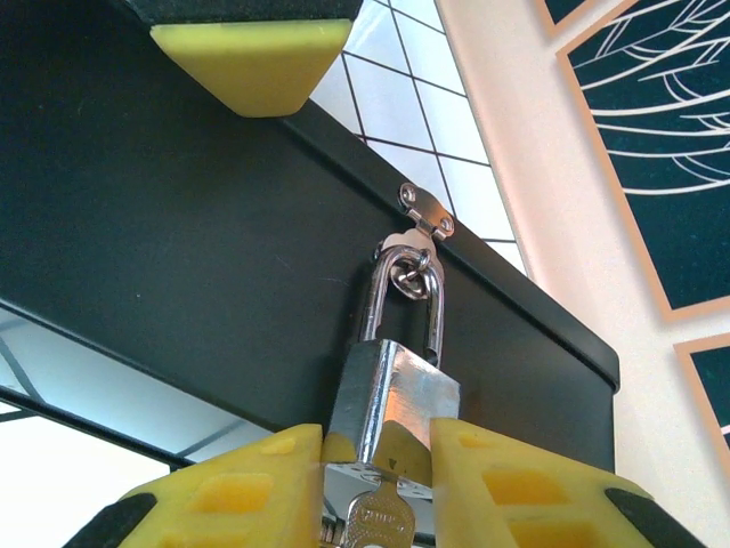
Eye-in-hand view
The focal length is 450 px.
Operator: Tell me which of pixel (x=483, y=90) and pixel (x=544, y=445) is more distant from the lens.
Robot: pixel (x=483, y=90)
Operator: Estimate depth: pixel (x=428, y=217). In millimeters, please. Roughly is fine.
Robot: 138
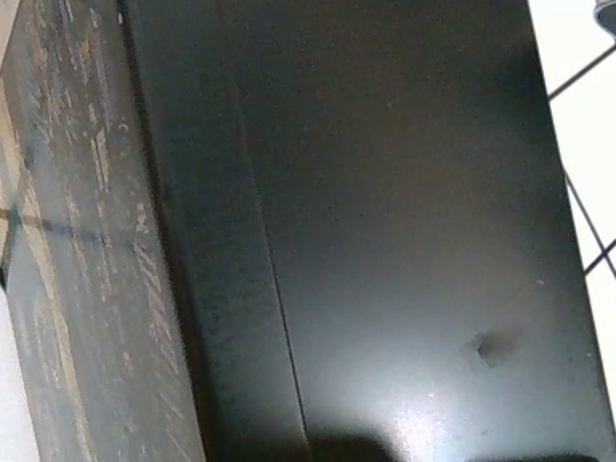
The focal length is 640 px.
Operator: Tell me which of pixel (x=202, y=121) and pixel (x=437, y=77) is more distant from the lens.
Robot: pixel (x=437, y=77)
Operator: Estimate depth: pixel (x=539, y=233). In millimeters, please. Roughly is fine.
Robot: 119
